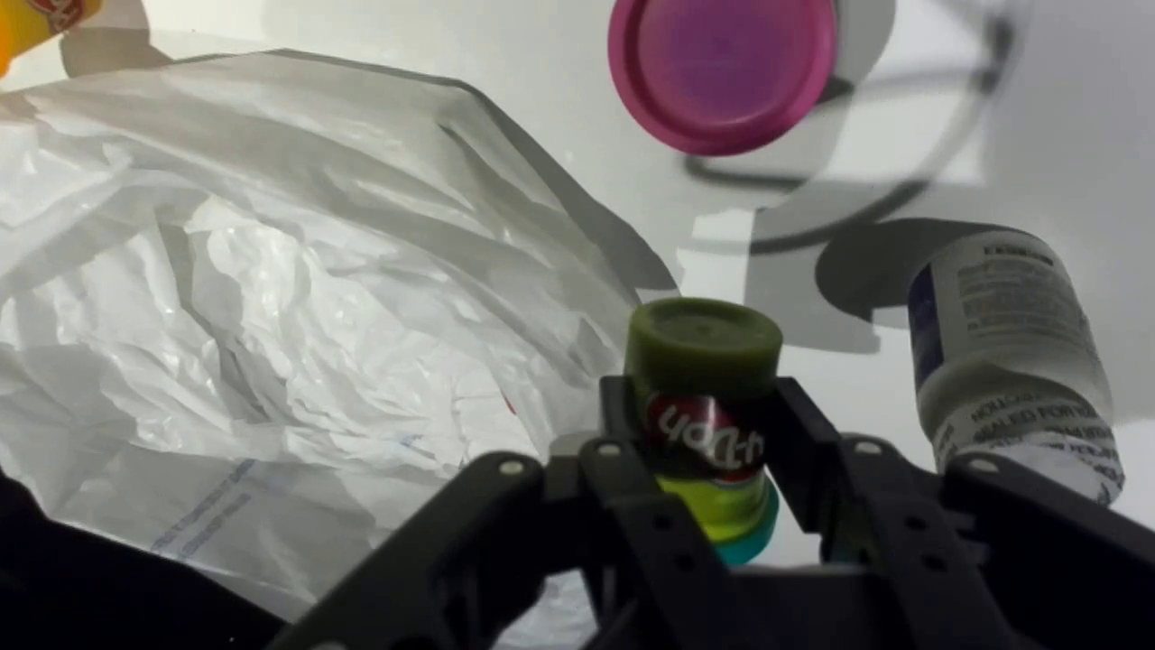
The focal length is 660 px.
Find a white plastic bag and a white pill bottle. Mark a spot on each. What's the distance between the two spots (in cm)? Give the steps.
White plastic bag: at (302, 267), depth ≈ 31.9 cm
White pill bottle: at (1012, 389), depth ≈ 16.5 cm
Difference in the image plane ≈ 24.6 cm
Depth difference = 31.9 - 16.5 = 15.4 cm
Straight-line distance = sqrt(difference in the image plane^2 + depth difference^2) = sqrt(24.6^2 + 15.4^2) = 29.0 cm
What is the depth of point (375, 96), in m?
0.231
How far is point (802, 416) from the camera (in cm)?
14.4
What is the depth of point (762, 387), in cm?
15.0
